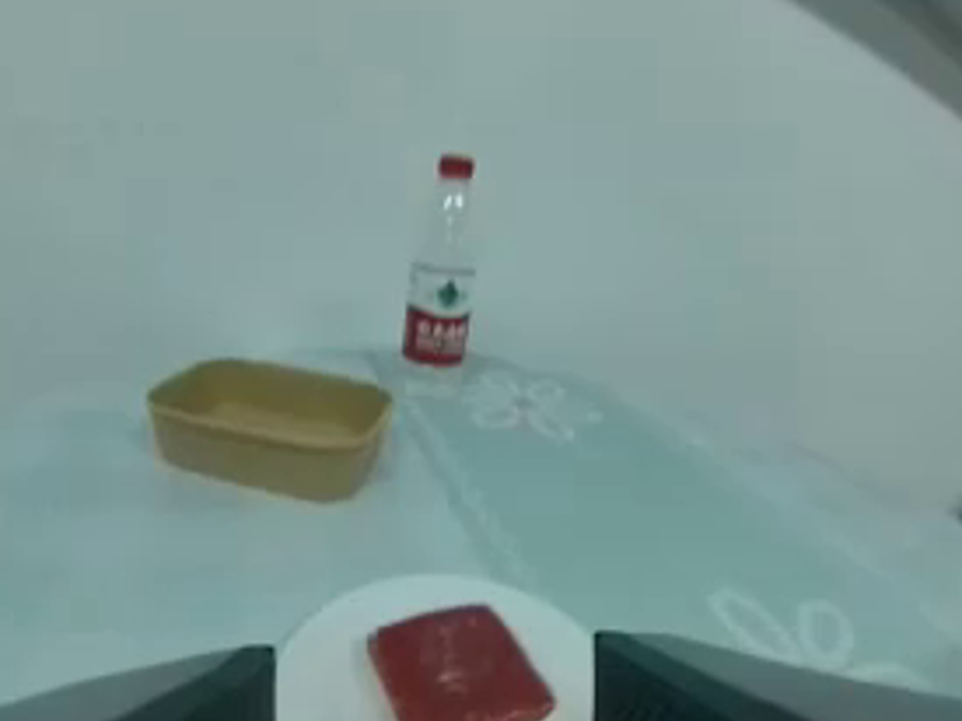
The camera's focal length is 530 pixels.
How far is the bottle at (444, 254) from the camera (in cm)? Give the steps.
True size ≈ 19.9 cm
Edge pixels: (432, 361), (456, 156)
Apparent size = √((456 − 432)² + (361 − 156)²) = 206 px
Distance = focal length × true size ÷ apparent size = 530 × 19.9 ÷ 206 = 51.2 cm
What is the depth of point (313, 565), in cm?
29.6
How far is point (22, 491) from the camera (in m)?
0.31
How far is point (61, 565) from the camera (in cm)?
25.7
